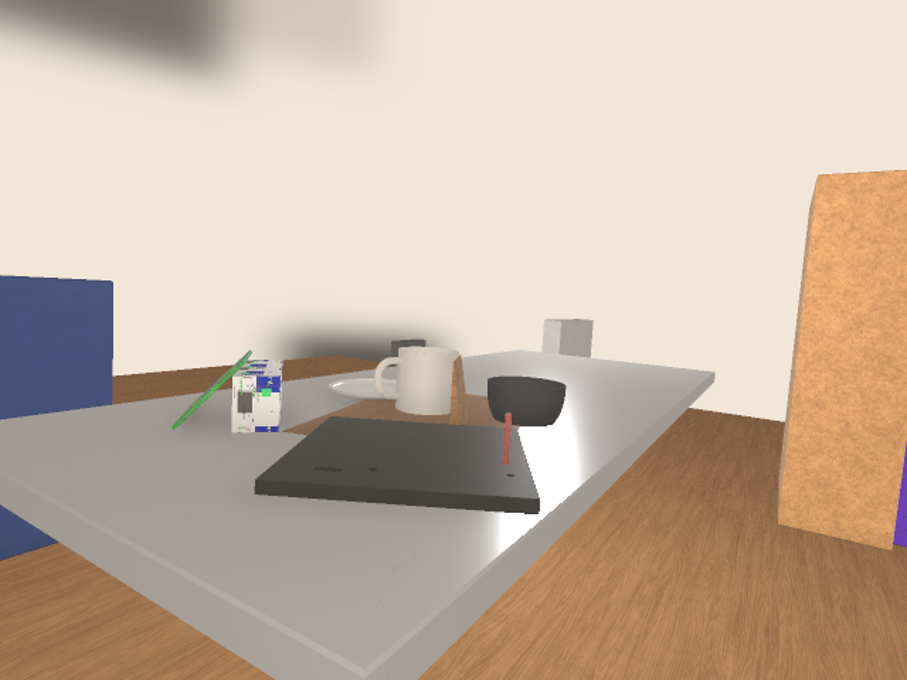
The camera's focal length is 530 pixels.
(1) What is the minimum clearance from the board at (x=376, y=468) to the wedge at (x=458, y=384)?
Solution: 0.007 meters
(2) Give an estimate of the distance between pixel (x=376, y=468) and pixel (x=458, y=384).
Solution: 0.214 meters
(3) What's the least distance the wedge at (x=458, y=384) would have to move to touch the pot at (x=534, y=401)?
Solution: 0.028 meters
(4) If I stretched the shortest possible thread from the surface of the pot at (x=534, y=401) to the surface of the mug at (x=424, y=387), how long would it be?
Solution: 0.044 meters
